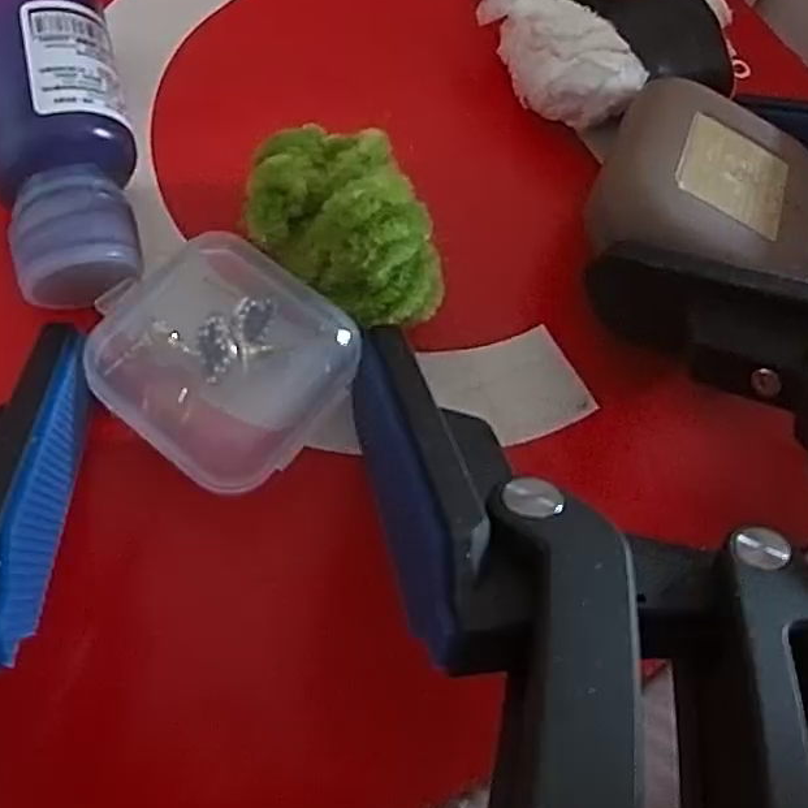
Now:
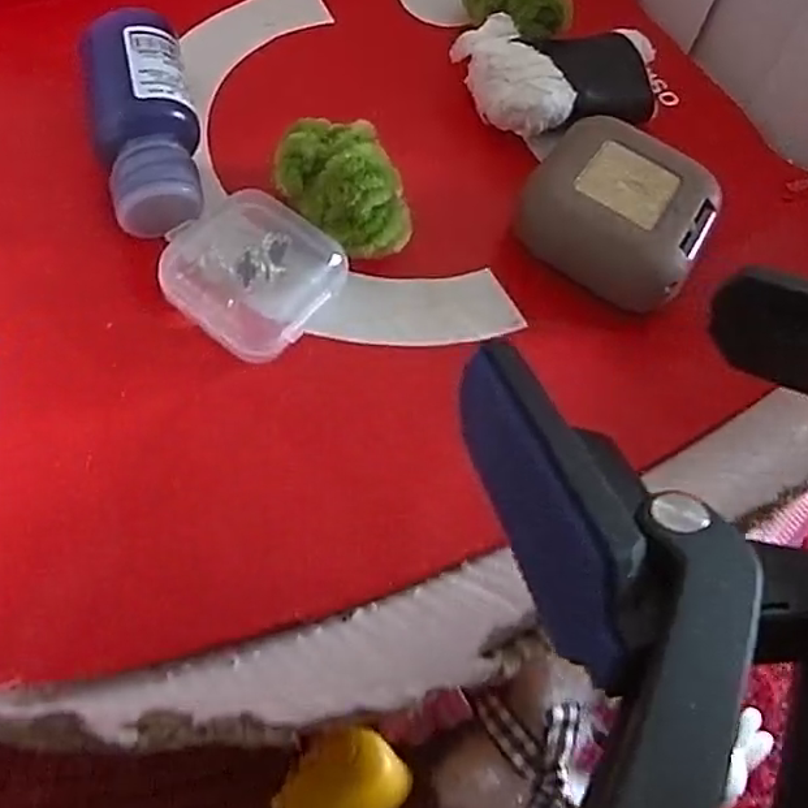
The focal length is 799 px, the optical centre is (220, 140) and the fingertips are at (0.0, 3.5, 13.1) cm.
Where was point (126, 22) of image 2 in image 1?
out of view
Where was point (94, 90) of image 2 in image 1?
out of view
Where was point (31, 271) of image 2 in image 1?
out of view
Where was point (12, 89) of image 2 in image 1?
out of view
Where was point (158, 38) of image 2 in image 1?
[71, 16]
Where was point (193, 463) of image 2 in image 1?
[148, 643]
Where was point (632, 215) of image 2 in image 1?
[750, 220]
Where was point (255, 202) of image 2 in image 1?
[223, 247]
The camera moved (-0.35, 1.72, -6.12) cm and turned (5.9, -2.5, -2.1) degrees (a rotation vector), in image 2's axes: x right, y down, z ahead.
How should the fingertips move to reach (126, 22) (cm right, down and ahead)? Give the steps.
In image 1: out of view, so can't triangulate
Depth ≈ 20.3 cm
Right of the camera = (x − centre x) × depth ÷ focal length = (126 − 220) × 20.3 ÷ 799 = -2.4 cm
Down from the camera = (y − centre y) × depth ÷ focal length = (22 − 140) × 20.3 ÷ 799 = -3.0 cm
From the fingertips = (right, down, depth) − fingertips = (-2.4, -3.0, 20.3) − (0.0, 3.5, 13.1) = (-2.4, -6.5, 7.2) cm
Between the fingers? no
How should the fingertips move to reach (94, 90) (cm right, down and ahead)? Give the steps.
In image 1: out of view, so can't triangulate
Depth ≈ 19.8 cm
Right of the camera = (x − centre x) × depth ÷ focal length = (94 − 220) × 19.8 ÷ 799 = -3.1 cm
Down from the camera = (y − centre y) × depth ÷ focal length = (90 − 140) × 19.8 ÷ 799 = -1.2 cm
From the fingertips = (right, down, depth) − fingertips = (-3.1, -1.2, 19.8) − (0.0, 3.5, 13.1) = (-3.1, -4.7, 6.7) cm
Between the fingers? no
